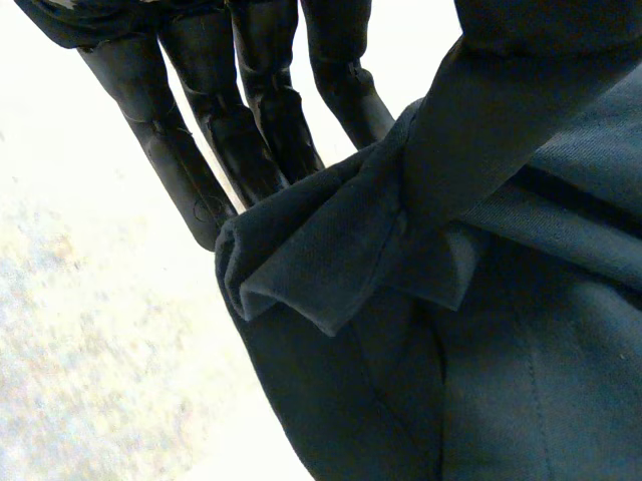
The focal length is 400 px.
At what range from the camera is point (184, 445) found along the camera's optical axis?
637 mm

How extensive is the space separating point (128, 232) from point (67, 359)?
0.196 meters

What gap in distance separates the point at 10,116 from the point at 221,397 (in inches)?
20.75

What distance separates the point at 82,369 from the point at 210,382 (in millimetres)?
191

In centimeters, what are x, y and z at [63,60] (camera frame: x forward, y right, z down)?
(57.8, -38.2, -27.2)

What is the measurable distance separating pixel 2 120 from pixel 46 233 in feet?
0.545

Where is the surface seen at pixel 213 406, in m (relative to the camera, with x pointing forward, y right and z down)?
(0.658, -0.183, 0.273)

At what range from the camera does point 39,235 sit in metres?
0.556

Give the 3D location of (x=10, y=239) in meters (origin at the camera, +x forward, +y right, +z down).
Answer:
(0.541, -0.432, -0.005)

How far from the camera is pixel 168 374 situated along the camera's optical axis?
0.627 m

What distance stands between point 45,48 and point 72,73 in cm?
4.2

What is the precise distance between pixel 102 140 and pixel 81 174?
61 millimetres

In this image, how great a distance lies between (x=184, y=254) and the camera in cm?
62.4

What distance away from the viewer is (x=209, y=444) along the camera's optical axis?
0.644 metres

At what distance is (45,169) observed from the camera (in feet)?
1.852

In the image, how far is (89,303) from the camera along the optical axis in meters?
0.564

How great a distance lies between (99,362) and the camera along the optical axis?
0.567 m

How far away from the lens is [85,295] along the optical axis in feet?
1.843
